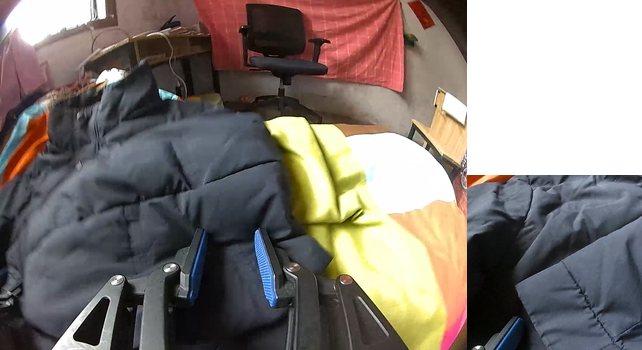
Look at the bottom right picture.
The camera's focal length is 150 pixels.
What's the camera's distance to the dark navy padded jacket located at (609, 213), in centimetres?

15 cm.

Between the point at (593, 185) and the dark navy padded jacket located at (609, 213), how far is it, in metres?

0.07 m.

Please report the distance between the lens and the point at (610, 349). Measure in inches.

3 in.

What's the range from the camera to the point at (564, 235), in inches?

6 in.

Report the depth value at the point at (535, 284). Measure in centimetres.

11 cm.

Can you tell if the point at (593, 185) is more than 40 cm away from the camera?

No.

